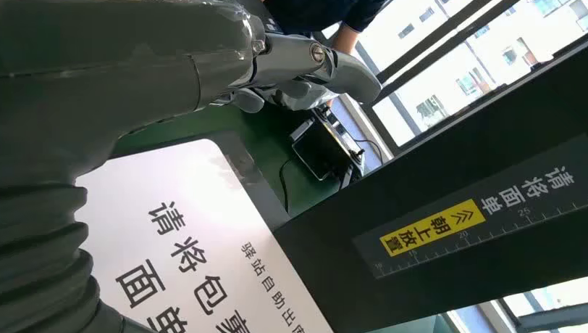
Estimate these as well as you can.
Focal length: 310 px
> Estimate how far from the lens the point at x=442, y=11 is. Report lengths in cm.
~268.2 centimetres
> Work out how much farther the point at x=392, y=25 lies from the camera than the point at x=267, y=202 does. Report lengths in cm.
~256.9 centimetres
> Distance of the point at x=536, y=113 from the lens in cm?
~22.1 centimetres
